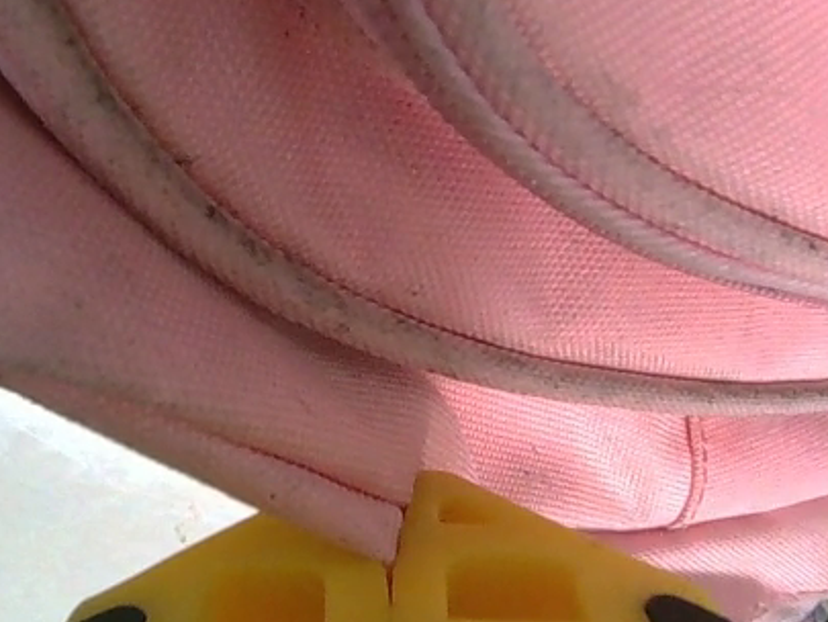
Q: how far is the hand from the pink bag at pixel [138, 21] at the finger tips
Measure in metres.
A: 0.062
